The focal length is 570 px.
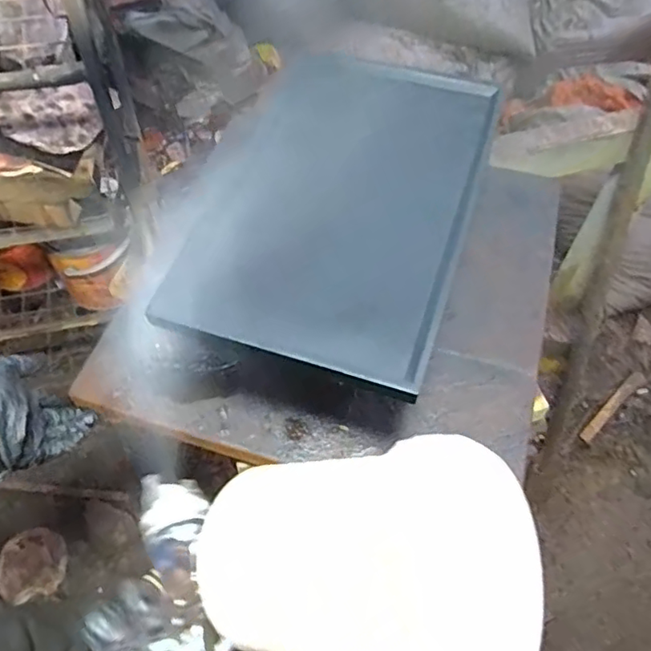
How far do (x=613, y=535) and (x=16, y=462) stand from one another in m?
1.299

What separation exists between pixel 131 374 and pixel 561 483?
1168 millimetres

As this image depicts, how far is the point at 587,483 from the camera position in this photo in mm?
1412

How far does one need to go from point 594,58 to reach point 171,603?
2298mm

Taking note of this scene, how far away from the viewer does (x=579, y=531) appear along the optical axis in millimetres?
1351

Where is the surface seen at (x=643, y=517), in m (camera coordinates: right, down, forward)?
(0.748, 0.452, 1.333)

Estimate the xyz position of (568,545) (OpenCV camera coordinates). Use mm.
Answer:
(571, 518, 1335)

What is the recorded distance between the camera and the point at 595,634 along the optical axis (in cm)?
120.6

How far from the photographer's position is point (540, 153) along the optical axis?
3.169 ft

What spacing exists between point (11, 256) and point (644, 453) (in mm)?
1539

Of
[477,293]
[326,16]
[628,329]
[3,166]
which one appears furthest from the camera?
[326,16]

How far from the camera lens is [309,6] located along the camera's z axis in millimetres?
2265

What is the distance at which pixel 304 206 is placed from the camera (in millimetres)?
572

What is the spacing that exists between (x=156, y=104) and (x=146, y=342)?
1.664 metres

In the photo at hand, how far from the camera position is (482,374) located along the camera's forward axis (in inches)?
26.33

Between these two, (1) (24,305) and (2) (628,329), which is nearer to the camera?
(1) (24,305)

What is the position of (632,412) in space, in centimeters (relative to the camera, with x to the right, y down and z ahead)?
(82.2, 23.3, 151.5)

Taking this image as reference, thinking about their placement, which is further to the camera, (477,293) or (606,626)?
(606,626)

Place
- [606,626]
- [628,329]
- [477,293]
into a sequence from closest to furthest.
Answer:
[477,293] < [606,626] < [628,329]

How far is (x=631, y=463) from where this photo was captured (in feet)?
4.587

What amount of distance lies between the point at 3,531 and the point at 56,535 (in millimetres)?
183

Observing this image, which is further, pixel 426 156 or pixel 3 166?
pixel 3 166

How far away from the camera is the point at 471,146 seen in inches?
23.60
